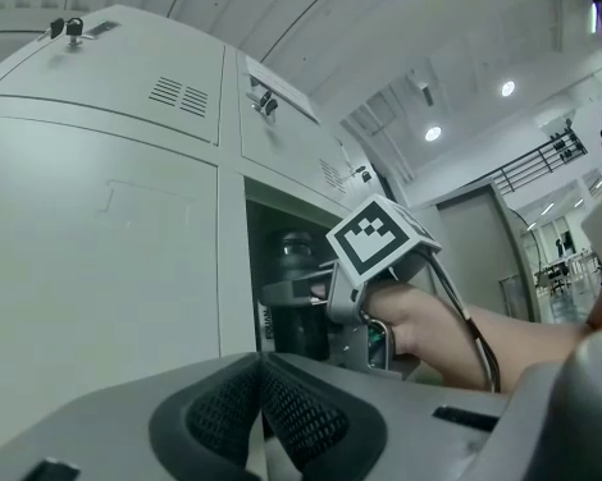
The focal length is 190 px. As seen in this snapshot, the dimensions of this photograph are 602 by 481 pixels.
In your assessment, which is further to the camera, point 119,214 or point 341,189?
point 341,189

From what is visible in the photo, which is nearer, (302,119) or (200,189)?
(200,189)

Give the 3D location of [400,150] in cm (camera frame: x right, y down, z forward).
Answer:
(316.9, -283.5, 575.9)

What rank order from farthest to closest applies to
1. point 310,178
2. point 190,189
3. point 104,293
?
point 310,178, point 190,189, point 104,293

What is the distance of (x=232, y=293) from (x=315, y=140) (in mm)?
392

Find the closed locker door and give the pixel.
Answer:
(68,278)

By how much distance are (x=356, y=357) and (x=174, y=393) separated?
0.523ft

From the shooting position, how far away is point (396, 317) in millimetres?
166

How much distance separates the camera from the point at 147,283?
3.65 inches

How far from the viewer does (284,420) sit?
7.2 centimetres

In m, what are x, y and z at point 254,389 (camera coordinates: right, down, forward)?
(-0.023, 0.083, 0.086)

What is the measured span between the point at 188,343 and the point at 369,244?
15.7cm

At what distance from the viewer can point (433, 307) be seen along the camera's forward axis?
6.40 inches

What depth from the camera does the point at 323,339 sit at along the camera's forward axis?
0.201 m

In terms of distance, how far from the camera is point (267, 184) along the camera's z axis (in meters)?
0.221

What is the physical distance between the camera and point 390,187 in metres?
6.492

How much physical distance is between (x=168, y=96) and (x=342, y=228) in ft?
0.784

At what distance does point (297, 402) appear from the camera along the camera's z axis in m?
0.069
